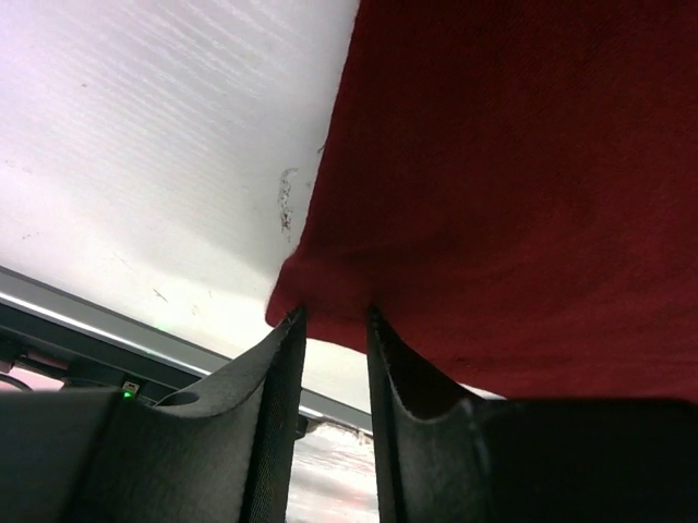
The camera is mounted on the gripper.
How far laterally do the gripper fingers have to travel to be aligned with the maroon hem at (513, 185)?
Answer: 1.6 inches right
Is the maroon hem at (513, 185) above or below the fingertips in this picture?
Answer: above
